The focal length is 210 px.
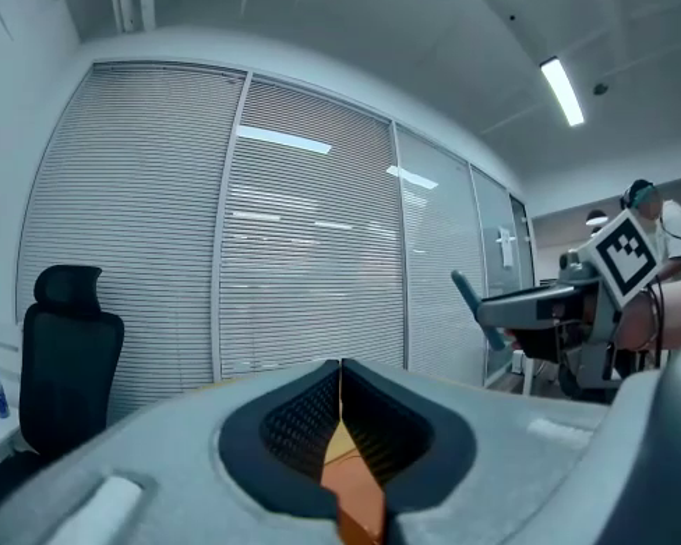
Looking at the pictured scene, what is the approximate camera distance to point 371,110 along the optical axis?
51.79 inches

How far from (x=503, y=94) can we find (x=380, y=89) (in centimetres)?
201.0

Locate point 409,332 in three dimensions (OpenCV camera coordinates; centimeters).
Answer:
(45.3, 40.1, 133.2)

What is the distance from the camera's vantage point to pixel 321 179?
1.136 m

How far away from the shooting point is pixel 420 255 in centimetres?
144.6

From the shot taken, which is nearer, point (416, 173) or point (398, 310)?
point (398, 310)

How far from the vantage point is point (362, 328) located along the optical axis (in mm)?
1192

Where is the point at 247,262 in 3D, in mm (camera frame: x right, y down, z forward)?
(-433, -42, 939)

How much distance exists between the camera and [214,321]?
2.771ft

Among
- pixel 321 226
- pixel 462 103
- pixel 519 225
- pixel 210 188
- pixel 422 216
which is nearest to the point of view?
pixel 210 188

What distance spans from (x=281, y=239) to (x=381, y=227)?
0.638 metres

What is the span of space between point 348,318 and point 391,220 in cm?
69.6

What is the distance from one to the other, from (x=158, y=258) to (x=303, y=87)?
52.59 inches

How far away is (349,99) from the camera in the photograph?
4.049 ft

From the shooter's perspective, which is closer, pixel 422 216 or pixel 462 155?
pixel 422 216

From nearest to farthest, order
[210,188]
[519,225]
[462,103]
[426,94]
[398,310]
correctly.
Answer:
[210,188] → [398,310] → [426,94] → [462,103] → [519,225]

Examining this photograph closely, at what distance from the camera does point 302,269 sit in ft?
3.469

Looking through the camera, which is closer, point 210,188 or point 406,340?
point 210,188

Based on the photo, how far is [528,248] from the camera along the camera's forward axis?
2.694 metres

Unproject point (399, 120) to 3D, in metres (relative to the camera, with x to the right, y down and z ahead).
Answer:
(0.489, -1.256, 1.453)

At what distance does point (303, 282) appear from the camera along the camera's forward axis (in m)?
1.058

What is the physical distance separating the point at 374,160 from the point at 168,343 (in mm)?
1576

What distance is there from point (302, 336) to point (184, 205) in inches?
33.30
